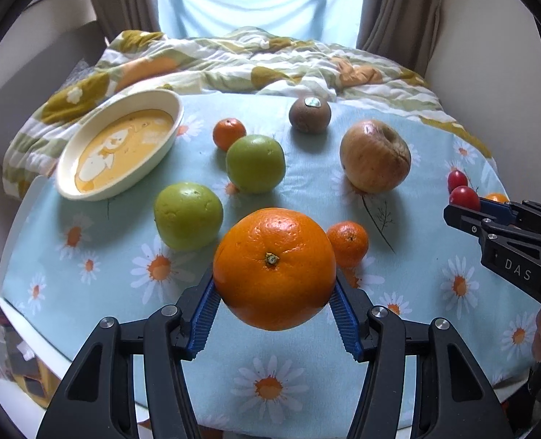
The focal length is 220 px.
Input: Which one's further back, the dish located at 122,147 or pixel 120,255?
Output: the dish located at 122,147
Input: Distance of pixel 267,368 from the lens (centimeters)?
Output: about 13.8 centimetres
Input: Tell me whether pixel 322,148 is closer to the camera than pixel 257,49. (yes/no)
Output: yes
